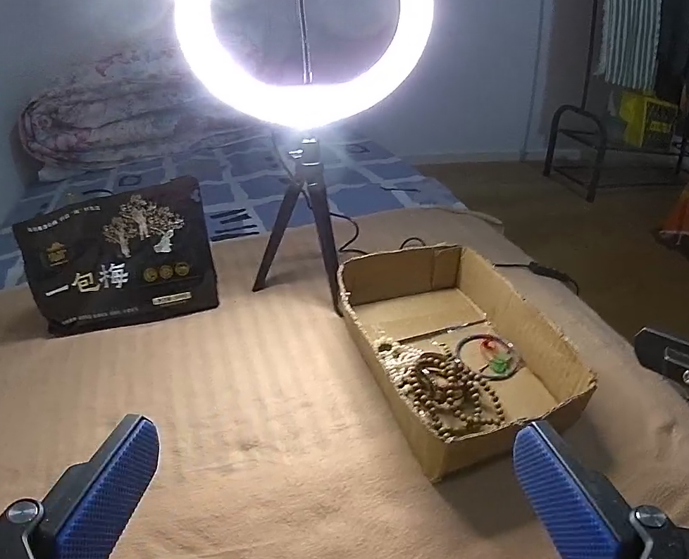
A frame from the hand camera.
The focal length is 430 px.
The segment joining the black tripod at 308,169 and the spot at pixel 511,215 has a length of 1314 mm.
Measured point to point, the rolled floral quilt at 97,119 and the spot at pixel 354,548 are 1149 mm apart.
Of the pair the black tripod at 308,169 and the rolled floral quilt at 97,119, the one farther out is the rolled floral quilt.
The range from the camera to the spot at pixel 511,215 is 1594 mm.
